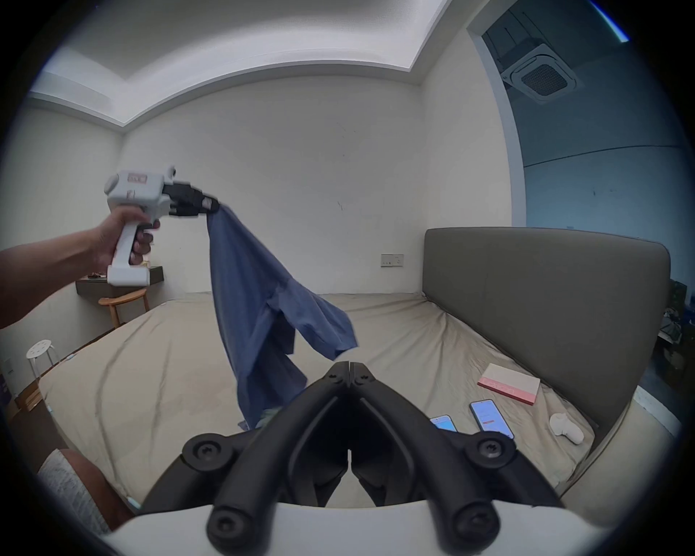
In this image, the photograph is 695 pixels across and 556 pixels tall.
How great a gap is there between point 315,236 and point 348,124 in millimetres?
907

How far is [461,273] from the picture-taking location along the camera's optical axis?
964mm

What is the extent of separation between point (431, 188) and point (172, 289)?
7.634 feet

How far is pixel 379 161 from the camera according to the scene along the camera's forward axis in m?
1.351

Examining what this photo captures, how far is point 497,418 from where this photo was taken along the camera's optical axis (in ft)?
1.146

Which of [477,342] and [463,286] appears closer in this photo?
[477,342]

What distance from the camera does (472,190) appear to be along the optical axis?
919mm

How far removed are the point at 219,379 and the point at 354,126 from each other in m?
1.718

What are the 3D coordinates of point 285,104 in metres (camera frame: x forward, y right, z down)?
(1.199, -0.480, -1.374)

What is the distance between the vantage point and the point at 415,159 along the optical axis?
136.0cm

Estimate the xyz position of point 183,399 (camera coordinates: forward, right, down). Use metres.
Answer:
(0.398, -0.467, 0.346)

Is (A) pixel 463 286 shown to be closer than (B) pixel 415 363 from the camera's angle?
No

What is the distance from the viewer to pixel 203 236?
1.364m

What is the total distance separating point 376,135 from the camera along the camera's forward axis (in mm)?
1307

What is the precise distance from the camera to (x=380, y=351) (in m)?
0.740

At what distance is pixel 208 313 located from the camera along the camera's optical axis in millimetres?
1034

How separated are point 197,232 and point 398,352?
1654 millimetres

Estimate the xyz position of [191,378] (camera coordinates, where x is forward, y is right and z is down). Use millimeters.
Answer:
(495, -506, 326)

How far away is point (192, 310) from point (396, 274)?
56.93 inches

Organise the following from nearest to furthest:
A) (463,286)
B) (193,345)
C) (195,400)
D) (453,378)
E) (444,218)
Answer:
1. (195,400)
2. (453,378)
3. (193,345)
4. (463,286)
5. (444,218)

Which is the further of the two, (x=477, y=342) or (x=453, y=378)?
(x=477, y=342)

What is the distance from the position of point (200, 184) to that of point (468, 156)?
6.232ft

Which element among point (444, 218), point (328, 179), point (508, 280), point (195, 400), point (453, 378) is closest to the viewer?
point (195, 400)
